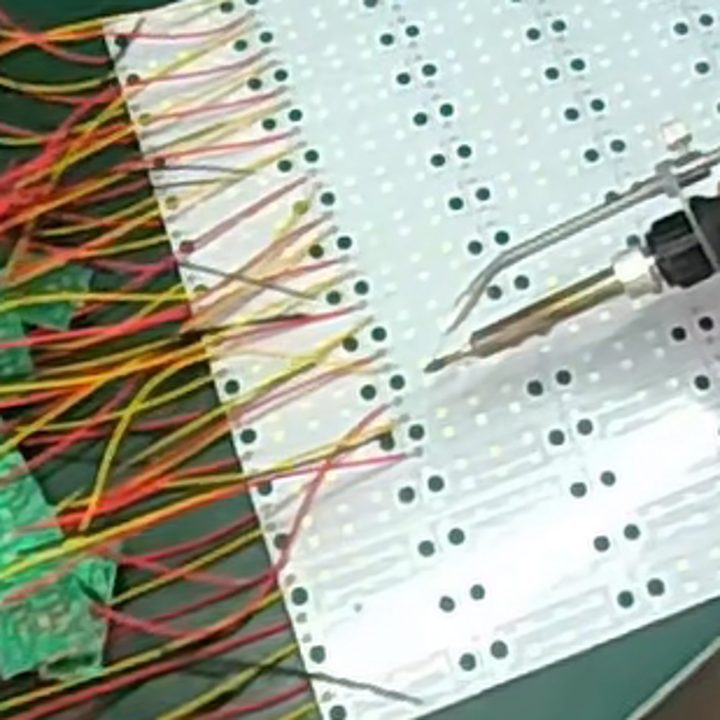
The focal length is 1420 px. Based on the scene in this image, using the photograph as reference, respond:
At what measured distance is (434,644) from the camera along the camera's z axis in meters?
0.396

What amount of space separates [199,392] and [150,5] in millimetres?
141

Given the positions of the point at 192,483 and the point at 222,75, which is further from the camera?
the point at 222,75

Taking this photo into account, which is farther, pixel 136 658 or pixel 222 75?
pixel 222 75

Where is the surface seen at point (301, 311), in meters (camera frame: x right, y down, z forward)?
(-0.017, -0.015, 0.430)

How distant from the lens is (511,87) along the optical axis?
451mm

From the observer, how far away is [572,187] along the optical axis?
437mm

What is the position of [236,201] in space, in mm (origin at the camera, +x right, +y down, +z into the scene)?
(-39, -50, 445)

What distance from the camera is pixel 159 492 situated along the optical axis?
0.408m

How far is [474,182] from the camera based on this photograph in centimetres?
44.0

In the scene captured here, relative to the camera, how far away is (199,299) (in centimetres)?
43.2

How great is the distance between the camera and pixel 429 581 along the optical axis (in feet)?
1.319

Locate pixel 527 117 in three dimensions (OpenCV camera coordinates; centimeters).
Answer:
(5.4, -7.7, 44.7)

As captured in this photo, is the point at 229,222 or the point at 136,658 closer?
the point at 136,658

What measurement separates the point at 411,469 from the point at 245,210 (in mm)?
97

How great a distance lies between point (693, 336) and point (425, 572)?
0.342ft

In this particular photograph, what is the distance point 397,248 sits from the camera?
435 mm

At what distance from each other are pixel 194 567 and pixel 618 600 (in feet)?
0.381

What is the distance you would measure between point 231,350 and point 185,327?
1.6 cm

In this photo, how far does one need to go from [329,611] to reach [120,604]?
0.056 metres

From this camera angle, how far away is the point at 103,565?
0.396m
